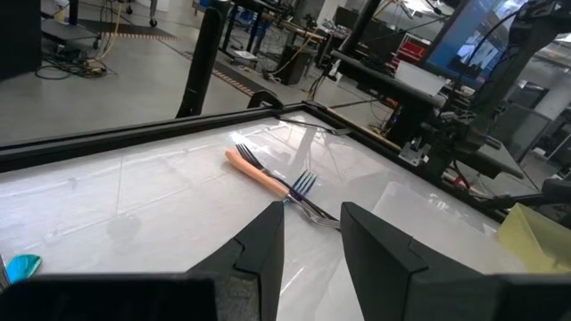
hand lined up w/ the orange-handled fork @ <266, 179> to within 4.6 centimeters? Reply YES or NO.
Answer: NO
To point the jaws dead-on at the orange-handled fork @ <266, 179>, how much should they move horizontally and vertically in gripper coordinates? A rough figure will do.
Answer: left: 4 centimeters, down: 10 centimeters
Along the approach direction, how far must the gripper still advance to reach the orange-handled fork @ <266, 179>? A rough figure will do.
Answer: 28 centimeters
